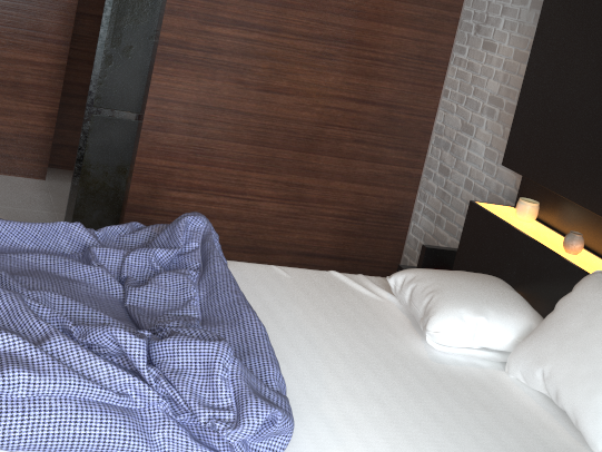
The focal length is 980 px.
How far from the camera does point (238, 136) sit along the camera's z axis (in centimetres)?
480

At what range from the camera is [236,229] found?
16.3 ft

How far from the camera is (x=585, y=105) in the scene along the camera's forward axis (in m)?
3.76

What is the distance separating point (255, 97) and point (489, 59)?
113 cm

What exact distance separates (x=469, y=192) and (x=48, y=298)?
2.58 m

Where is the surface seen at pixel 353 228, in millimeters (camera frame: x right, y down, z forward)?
(266, 9, 5181)

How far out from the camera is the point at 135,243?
346 centimetres

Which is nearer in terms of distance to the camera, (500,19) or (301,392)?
(301,392)

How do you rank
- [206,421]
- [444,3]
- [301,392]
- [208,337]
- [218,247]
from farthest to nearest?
[444,3], [218,247], [301,392], [208,337], [206,421]

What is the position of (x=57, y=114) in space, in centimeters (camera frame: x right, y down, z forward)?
(-144, -65, 568)

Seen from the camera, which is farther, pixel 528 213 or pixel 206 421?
pixel 528 213

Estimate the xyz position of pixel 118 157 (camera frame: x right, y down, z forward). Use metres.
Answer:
(-0.89, -0.33, 4.73)

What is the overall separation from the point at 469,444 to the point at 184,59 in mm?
2432

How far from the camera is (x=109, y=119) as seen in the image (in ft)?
15.3

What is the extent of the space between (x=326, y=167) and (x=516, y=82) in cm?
105

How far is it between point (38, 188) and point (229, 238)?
1.35 meters

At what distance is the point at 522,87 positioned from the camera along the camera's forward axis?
413cm

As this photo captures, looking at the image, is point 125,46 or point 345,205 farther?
point 345,205

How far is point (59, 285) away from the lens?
9.63 ft

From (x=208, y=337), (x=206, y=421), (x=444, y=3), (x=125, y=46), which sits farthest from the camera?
(x=444, y=3)

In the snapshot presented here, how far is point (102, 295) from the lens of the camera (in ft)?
9.88

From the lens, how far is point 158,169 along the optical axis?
4.72 m

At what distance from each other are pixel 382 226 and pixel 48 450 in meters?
3.20
